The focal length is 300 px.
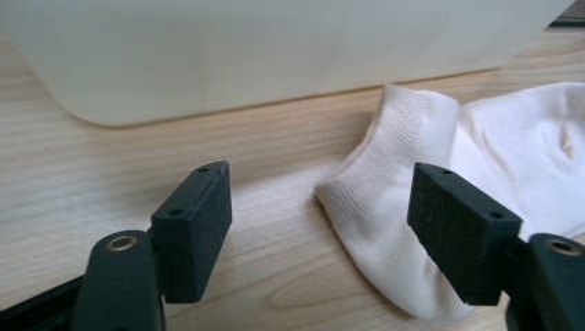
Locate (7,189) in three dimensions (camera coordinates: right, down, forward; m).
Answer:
(-0.104, 0.009, 0.109)

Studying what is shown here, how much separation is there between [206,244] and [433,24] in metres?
0.139

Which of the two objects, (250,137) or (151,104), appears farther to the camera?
(250,137)

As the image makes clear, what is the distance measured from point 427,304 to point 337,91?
11.0 centimetres

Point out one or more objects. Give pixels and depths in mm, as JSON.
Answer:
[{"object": "cuff", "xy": [387, 171], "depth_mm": 130}]

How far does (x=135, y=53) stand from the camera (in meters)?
0.097

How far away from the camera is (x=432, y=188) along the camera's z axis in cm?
8.7

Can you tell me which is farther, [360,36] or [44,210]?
[360,36]

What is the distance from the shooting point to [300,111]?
157 mm

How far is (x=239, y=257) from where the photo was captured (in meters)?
0.114

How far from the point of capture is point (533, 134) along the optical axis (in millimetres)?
186

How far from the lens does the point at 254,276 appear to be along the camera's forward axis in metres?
0.112

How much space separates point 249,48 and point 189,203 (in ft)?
0.223

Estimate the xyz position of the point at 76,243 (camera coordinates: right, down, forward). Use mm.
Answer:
(-76, 27, 105)

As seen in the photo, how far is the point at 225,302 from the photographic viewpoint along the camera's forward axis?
10.5 centimetres

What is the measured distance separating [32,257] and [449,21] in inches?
7.70

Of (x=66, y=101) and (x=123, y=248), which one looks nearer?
(x=123, y=248)

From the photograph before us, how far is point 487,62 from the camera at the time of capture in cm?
19.9
